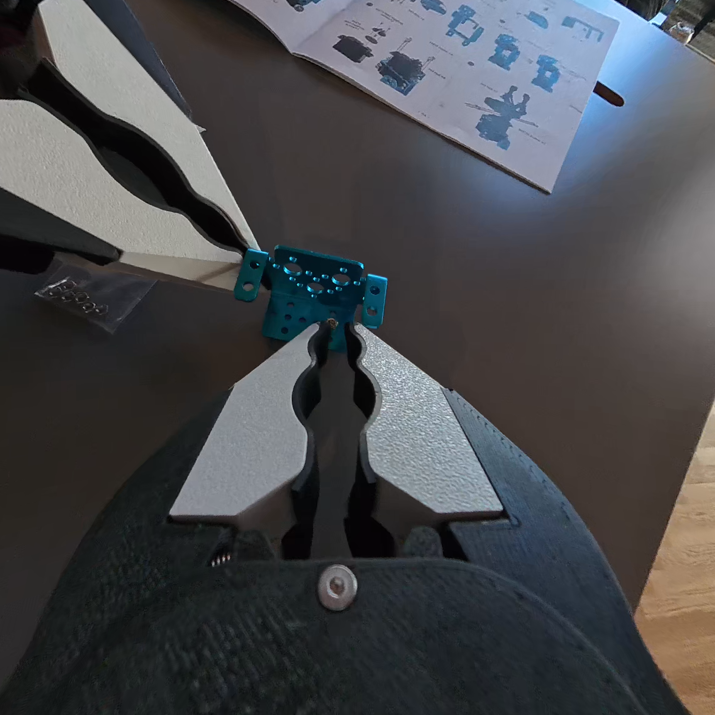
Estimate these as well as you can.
The distance from the camera to the spot at column 191, row 443 is 77 mm.
The scene depth at the spot at column 21, row 630 is 107 mm.
For the spot at column 294, row 269 versus the spot at column 645, row 165, the deeper object is the spot at column 645, row 165.
The camera is separated from the spot at column 591, row 2 by 355 mm.
Subtracting the depth of the spot at column 217, row 179 from that of the spot at column 644, row 106 gives 180 mm.
Going straight from the spot at column 191, row 443 to the spot at column 294, row 269 covers 94 mm.
